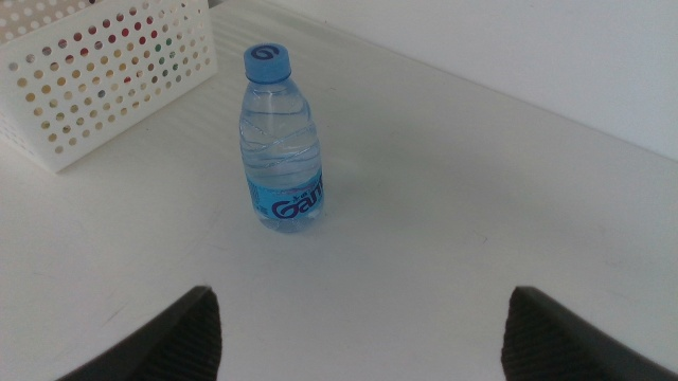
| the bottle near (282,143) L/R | Left |
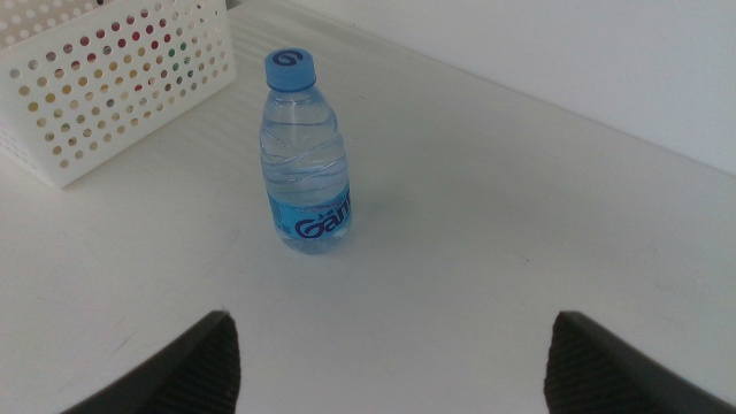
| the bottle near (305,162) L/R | Left |
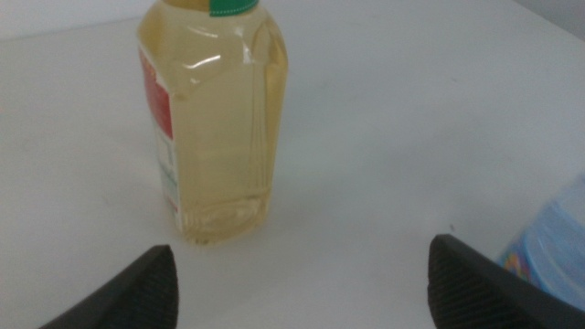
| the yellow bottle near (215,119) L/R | Left |
